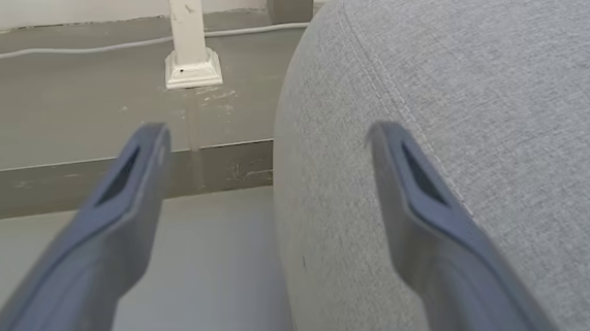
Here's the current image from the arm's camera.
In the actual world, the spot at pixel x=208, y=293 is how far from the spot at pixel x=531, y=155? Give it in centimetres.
approximately 38.4 cm
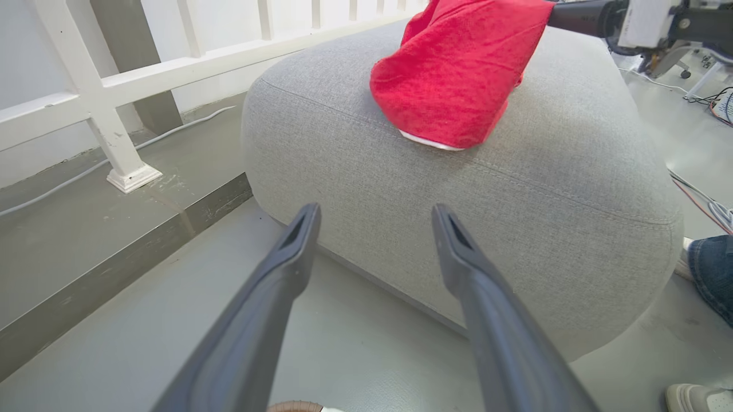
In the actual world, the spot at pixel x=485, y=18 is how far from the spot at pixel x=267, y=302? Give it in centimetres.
approximately 27.9 cm
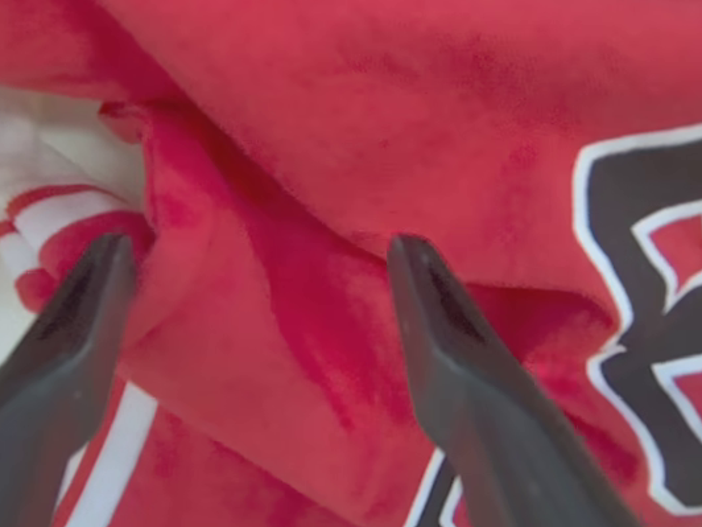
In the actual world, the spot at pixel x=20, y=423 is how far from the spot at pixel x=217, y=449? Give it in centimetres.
approximately 7.4 cm
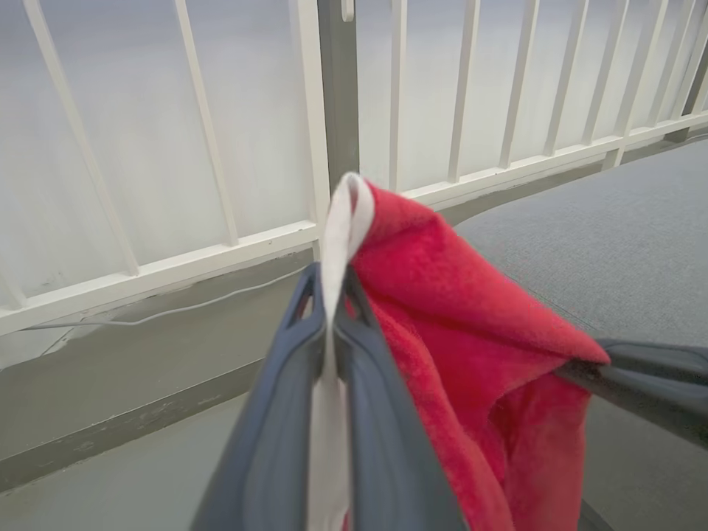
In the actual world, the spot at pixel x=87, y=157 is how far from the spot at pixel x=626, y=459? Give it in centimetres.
approximately 79.6 cm
